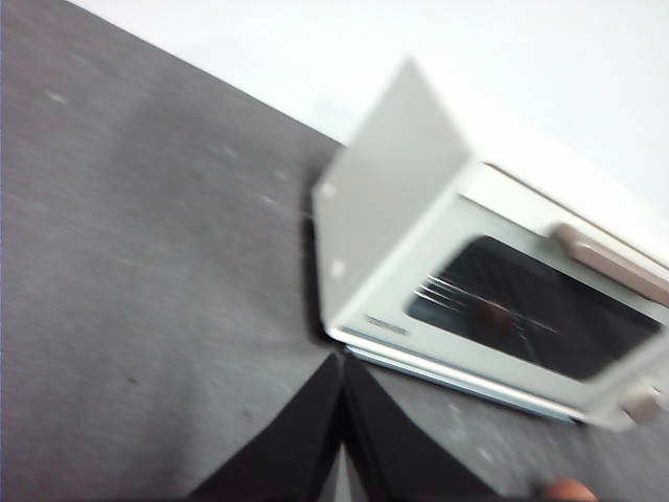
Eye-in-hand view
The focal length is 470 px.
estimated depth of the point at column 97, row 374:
27.7 centimeters
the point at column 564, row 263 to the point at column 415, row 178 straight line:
12.4 centimeters
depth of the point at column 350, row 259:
37.4 centimeters
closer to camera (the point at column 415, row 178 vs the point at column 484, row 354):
the point at column 415, row 178
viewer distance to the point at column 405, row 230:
31.7 centimeters
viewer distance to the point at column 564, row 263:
34.0 centimeters
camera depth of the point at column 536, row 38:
69.2 centimeters
